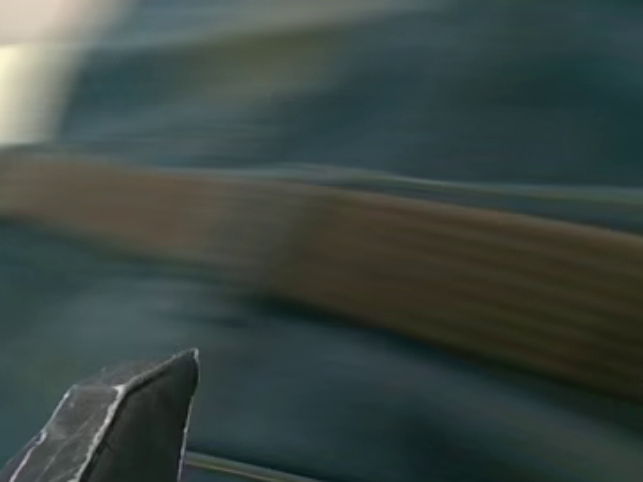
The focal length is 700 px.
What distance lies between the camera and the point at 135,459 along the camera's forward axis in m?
0.076

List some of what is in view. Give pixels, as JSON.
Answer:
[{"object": "belt", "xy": [491, 282]}]

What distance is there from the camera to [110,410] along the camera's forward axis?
0.075 m

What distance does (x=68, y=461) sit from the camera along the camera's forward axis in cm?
6.8

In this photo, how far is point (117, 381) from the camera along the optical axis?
0.082 metres
